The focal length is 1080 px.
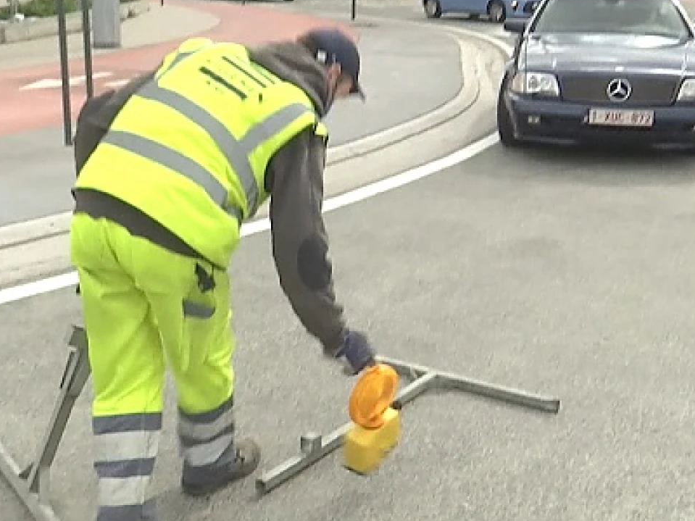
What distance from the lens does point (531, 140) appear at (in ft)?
30.9

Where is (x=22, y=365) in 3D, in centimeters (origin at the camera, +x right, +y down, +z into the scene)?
(-140, 45, 475)

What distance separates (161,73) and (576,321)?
9.69 feet

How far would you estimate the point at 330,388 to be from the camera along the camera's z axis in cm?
456

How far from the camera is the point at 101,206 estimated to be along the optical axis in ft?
9.61

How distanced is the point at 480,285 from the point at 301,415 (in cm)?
195

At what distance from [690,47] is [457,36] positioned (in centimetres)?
1296

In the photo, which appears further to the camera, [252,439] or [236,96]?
[252,439]

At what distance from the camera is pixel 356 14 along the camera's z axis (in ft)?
97.9

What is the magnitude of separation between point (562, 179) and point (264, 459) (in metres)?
5.27

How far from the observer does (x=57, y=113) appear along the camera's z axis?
10834 mm

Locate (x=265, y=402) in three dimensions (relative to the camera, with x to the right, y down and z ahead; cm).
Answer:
(-33, 58, 441)

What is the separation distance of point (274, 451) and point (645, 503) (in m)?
1.34

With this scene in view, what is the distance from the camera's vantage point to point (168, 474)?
12.6ft

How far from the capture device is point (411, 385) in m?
4.47

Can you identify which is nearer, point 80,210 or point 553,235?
point 80,210

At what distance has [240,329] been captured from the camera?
5213 mm

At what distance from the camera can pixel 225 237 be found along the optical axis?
117 inches

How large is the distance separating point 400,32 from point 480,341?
18271 millimetres

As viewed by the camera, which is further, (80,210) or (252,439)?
(252,439)

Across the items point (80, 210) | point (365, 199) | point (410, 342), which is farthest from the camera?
point (365, 199)

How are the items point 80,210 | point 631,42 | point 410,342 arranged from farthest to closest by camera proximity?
1. point 631,42
2. point 410,342
3. point 80,210

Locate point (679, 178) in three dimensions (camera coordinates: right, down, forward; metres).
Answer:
(2.71, -0.67, 8.70)
